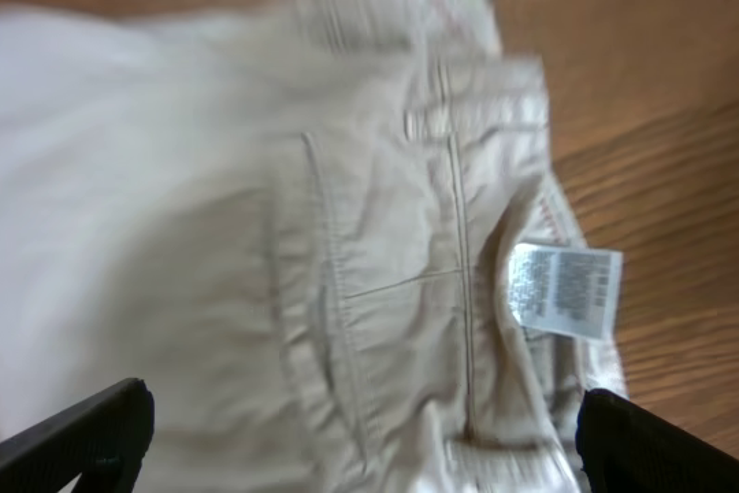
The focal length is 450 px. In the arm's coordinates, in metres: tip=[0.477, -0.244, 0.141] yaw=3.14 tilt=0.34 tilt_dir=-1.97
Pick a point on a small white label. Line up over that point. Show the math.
Small white label: pixel (563, 296)
Where the gripper would land: (330, 273)
Gap right in the image ≈ 0.121 m
Gap up in the image ≈ -0.011 m
Image right, in the arm's axes = (cos(yaw), sin(yaw)) = (cos(3.14), sin(3.14)) = (-1.000, 0.002)
Image up, in the arm's axes = (-sin(yaw), cos(yaw)) = (-0.002, -1.000)
Move = gap right × image right + gap up × image up = 0.121 × (-1.000, 0.002) + (-0.011) × (-0.002, -1.000) = (-0.121, 0.011) m
New position = tip + move = (0.477, -0.244) + (-0.121, 0.011) = (0.356, -0.233) m
Length of the move = √((-0.121)² + 0.011²) = 0.121 m
Lined up before the move (within 0.02 m)? 0.121 ≥ 0.02, so no
